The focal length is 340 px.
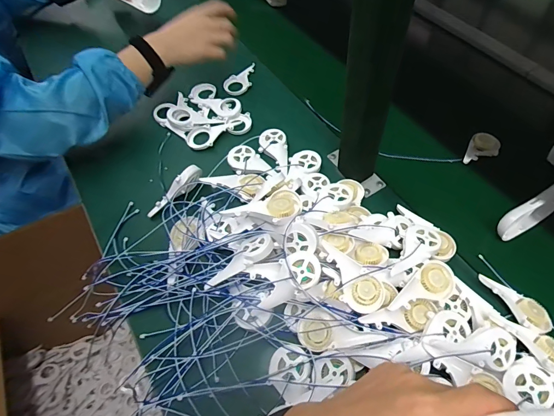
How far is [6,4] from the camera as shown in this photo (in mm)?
865

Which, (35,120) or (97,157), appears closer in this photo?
(35,120)

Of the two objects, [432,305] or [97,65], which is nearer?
[432,305]

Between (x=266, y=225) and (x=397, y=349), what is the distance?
0.671 feet

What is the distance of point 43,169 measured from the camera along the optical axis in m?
0.714

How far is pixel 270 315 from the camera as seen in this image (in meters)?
0.398

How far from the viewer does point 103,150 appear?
580 mm

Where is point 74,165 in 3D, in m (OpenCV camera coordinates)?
(-0.303, -0.064, 0.558)

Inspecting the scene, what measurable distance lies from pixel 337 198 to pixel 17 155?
1.448 feet

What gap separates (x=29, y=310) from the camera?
0.818 metres

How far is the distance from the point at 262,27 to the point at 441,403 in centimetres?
105.7

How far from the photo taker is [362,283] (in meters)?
0.378

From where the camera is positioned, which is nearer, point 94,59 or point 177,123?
point 94,59

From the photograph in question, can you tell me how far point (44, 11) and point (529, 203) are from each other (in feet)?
3.243

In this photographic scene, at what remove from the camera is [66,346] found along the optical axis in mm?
934

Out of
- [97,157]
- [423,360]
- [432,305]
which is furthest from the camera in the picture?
[97,157]

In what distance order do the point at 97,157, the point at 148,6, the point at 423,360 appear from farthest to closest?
1. the point at 148,6
2. the point at 97,157
3. the point at 423,360

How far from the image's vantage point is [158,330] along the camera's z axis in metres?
0.421

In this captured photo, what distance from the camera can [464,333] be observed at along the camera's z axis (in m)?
0.350

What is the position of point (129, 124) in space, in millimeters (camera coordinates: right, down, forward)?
(-241, -138, 599)

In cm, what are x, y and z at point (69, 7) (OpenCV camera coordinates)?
(-45.9, -44.9, 82.5)

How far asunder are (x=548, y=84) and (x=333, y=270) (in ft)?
1.965

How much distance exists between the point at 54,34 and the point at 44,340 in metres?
0.706
